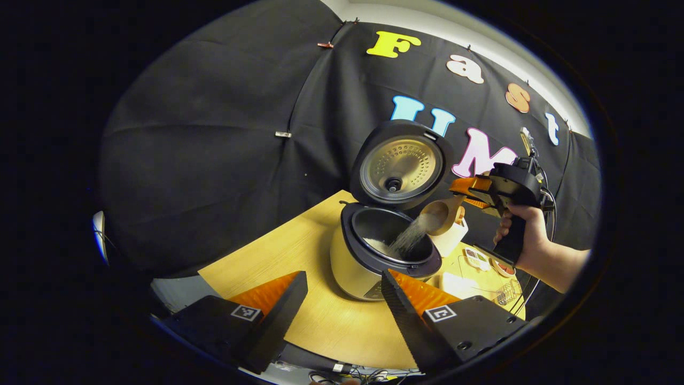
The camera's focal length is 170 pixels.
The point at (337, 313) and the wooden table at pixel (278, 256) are 20.3 cm apart.
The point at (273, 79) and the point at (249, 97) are 16.4 cm apart.
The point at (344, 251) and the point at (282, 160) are 76.6 cm apart.
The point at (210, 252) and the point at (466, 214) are 134.7 cm apart.
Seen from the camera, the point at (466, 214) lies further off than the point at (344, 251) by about 40.5 cm.
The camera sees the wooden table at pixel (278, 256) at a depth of 36.6 cm.
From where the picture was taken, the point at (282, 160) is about 89.5 cm away.
